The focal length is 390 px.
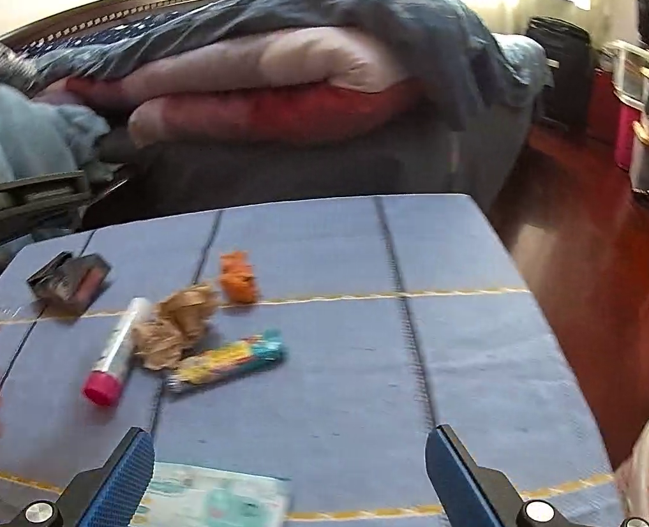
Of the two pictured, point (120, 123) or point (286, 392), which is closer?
point (286, 392)

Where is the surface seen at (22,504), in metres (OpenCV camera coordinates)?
(-0.185, 0.141, 0.151)

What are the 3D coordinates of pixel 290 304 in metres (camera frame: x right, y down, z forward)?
(-0.024, 0.029, 0.279)

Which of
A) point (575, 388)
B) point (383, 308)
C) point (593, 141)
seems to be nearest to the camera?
point (575, 388)

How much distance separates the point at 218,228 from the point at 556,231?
1.269 meters

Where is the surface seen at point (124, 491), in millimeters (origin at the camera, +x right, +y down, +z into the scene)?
(-51, 57, 78)

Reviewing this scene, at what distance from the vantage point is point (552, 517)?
0.061 m

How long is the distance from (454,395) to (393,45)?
15.30 inches

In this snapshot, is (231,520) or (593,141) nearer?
(231,520)

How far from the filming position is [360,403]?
0.684ft

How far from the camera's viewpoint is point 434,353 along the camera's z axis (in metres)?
0.234

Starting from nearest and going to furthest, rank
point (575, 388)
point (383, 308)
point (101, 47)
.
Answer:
point (575, 388) < point (383, 308) < point (101, 47)

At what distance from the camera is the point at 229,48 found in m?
0.499

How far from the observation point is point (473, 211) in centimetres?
36.9

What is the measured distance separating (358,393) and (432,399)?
43 millimetres

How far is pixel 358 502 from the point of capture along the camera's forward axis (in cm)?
16.2

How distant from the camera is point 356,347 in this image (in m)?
0.242

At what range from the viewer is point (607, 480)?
5.89 inches

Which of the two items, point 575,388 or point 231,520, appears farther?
point 575,388

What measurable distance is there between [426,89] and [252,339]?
1.224 ft

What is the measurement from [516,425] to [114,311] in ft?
1.001

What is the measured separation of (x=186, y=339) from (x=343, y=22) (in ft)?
1.335

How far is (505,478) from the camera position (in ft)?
0.256
